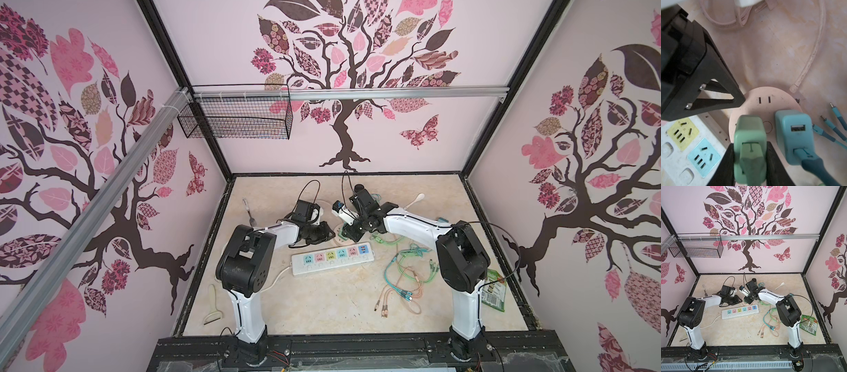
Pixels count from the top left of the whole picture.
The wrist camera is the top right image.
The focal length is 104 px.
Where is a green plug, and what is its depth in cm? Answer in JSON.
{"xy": [750, 133], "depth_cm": 8.0}
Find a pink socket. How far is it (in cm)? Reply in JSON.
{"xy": [766, 99], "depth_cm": 13.9}
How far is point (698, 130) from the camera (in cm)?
13.8
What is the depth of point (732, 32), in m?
0.184
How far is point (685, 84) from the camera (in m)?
0.074
